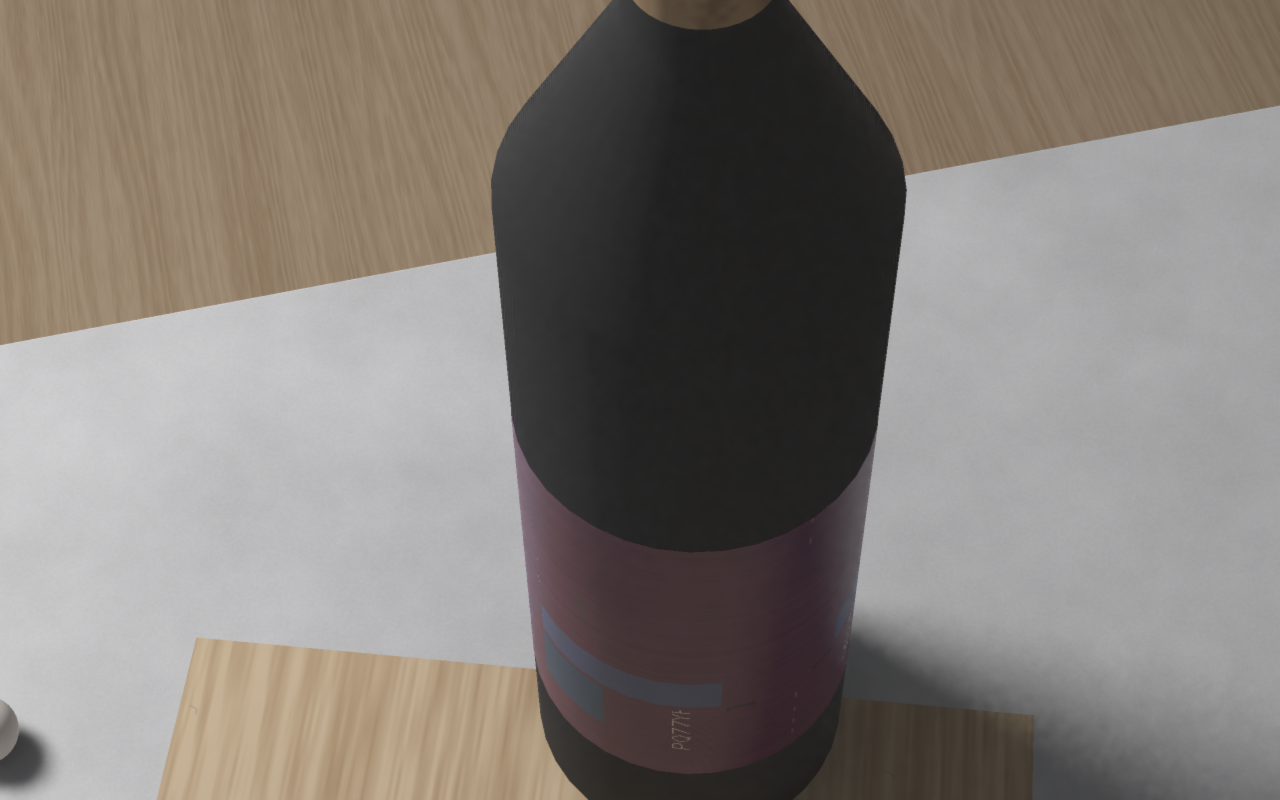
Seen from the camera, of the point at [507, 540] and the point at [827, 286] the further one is the point at [507, 540].
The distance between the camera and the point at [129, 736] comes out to 685 millimetres.
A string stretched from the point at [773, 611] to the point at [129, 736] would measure 220 millimetres.
